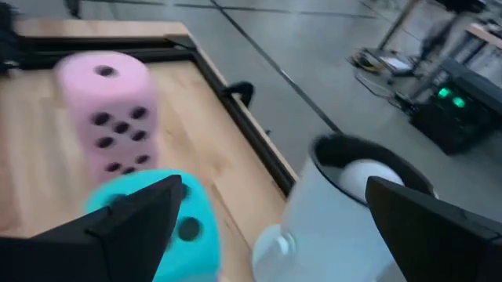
[request] Tapping the white ball @ (356, 174) on its right edge sends it which way, away from the centre or toward the centre of the image?
[reply] toward the centre
[request] If this photo were printed on clear film and viewed from the front, would the teal die @ (192, 229) be on the left or right of the mug @ (344, 215)?
[reply] left
[request] If a sideways scanning beam hits the white ball @ (356, 174) after the teal die @ (192, 229), is it travelling toward the right or left?
[reply] right
[request] To tap the mug @ (344, 215) on the edge farthest from the gripper, which edge should the gripper aim for, right or left as seen by the camera?
[reply] right
